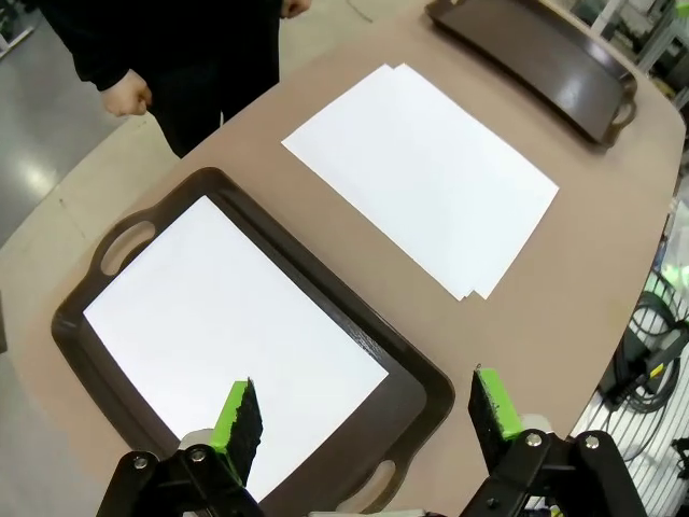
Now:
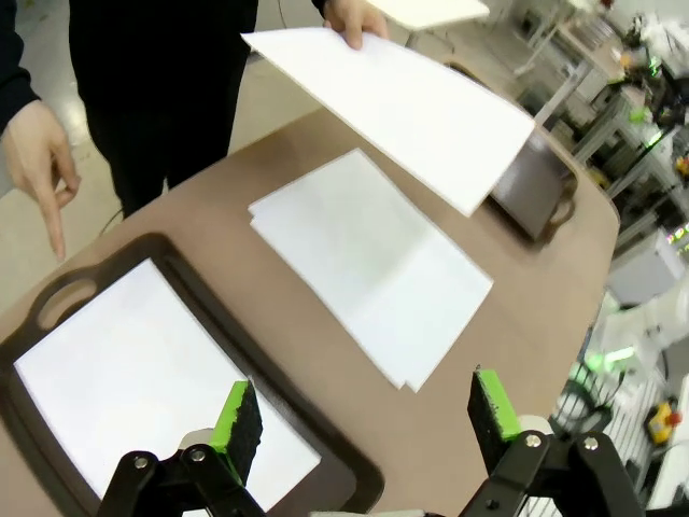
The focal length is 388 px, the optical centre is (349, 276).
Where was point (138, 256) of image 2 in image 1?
[194, 194]
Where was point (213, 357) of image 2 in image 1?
[275, 279]
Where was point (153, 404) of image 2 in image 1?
[219, 331]
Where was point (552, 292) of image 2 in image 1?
[622, 196]
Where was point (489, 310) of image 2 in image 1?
[556, 215]
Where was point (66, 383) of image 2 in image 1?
[133, 323]
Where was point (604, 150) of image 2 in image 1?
[666, 59]
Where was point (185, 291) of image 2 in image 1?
[243, 219]
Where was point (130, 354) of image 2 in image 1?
[194, 286]
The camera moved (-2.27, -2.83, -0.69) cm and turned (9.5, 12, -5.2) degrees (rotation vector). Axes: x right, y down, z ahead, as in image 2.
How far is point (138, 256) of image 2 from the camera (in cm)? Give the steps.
In image 1: (194, 194)
Lens distortion: too large to triangulate
Depth by eye ≈ 40.7 cm
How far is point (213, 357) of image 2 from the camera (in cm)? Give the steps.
In image 1: (275, 279)
Lens distortion: too large to triangulate
Depth by eye ≈ 39.9 cm
